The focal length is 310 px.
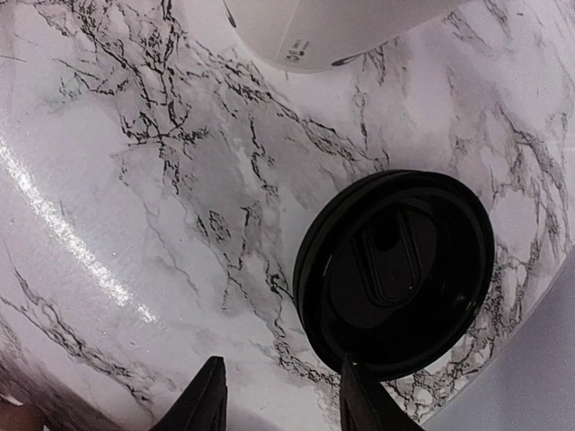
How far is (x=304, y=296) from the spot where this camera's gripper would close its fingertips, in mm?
26

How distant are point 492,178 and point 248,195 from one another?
0.136m

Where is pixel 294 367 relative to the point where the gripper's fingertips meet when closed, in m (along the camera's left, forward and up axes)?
(-0.006, 0.053, -0.028)

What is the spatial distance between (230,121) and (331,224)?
6.1 cm

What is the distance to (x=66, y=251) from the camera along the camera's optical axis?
122mm

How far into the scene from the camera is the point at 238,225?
0.132m

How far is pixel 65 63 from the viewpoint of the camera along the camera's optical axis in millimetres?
109

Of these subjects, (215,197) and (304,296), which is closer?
(304,296)

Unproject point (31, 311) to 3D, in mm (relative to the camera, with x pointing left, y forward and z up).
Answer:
(133, 123, -53)

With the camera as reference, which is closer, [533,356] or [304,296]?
[304,296]

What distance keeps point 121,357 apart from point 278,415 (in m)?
0.092

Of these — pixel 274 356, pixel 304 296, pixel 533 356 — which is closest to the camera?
pixel 304 296

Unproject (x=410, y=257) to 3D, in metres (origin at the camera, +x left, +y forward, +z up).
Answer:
(-0.055, 0.123, -0.019)

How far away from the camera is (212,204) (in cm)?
12.9

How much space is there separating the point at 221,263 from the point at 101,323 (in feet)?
0.232

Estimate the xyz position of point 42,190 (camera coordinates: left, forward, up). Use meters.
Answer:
(0.112, 0.116, 0.011)

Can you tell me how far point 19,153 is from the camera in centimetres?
11.2

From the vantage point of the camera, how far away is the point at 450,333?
0.120 m

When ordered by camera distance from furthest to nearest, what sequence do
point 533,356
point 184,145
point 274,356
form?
1. point 533,356
2. point 274,356
3. point 184,145

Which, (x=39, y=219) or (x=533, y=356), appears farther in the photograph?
(x=533, y=356)

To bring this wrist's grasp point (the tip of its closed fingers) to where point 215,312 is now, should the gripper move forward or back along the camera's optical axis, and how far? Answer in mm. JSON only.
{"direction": "forward", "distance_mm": 43}

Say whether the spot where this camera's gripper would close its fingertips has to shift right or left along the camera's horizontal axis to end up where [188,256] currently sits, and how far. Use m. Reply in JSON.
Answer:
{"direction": "left", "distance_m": 0.041}

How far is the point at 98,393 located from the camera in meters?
0.135

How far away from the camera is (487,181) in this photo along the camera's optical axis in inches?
5.78

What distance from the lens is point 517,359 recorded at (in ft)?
0.606

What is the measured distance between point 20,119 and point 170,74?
0.267 ft

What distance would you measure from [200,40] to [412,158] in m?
0.111
